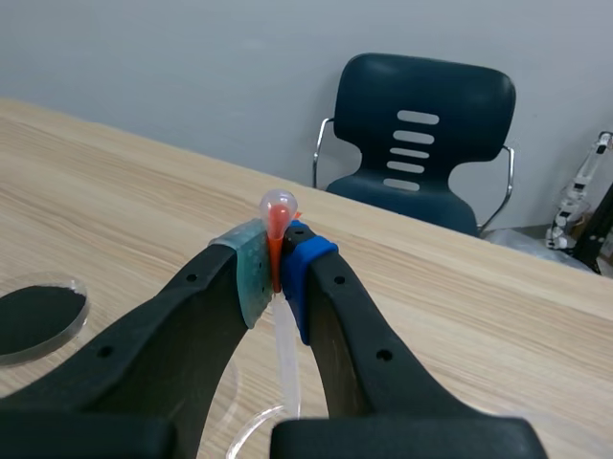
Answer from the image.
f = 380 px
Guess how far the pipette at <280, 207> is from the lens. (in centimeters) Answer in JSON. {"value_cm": 11.4}
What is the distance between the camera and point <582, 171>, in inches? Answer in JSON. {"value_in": 49.1}
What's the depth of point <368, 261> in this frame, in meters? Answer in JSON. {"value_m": 0.394}
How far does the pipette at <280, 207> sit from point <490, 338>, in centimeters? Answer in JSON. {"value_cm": 28.5}
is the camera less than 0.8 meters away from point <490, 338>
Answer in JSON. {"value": true}
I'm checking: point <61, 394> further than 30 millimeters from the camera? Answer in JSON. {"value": true}
